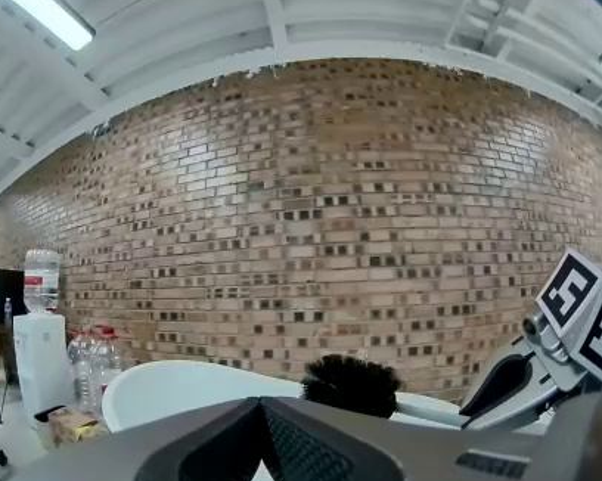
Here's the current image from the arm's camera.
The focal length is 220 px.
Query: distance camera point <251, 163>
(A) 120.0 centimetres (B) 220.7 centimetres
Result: A
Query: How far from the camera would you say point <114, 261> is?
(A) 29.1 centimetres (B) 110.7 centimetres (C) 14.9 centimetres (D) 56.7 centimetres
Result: B
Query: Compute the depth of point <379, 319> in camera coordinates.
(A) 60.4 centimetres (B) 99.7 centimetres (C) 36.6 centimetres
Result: B
